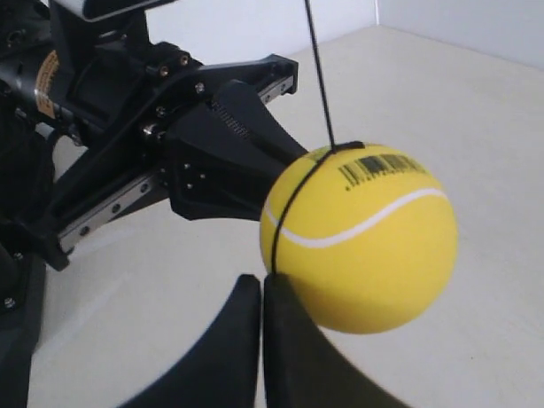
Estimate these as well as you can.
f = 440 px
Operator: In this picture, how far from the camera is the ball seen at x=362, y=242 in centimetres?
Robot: Roughly 10.8 cm.
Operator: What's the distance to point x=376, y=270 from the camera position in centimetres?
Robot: Somewhere near 10.8 cm.
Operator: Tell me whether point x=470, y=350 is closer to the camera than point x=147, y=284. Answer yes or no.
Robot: yes
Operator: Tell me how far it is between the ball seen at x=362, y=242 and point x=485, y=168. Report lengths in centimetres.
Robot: 41.6 cm or so.
